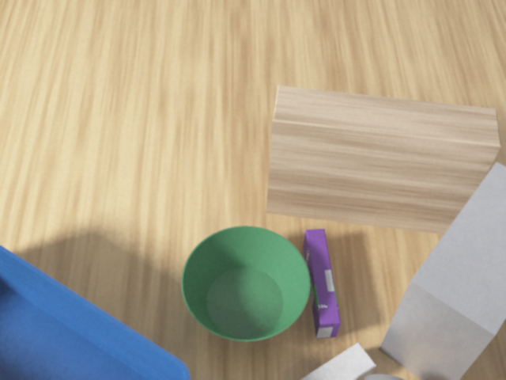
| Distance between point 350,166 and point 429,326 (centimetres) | 11.5 |
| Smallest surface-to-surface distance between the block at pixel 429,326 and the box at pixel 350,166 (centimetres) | 0.6 |
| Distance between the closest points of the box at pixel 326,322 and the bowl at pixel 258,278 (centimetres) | 0.8 |
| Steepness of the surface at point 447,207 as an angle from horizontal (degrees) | 90 |
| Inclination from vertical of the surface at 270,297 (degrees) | 90 |
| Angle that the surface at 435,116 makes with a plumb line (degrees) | 90 |
